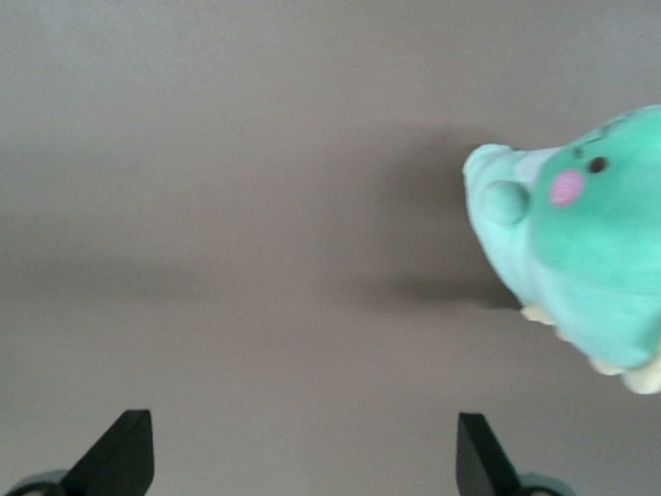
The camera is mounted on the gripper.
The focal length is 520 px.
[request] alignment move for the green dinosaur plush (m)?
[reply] Right by 0.13 m / up by 0.05 m
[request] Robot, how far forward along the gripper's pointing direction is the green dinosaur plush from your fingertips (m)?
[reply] 0.06 m
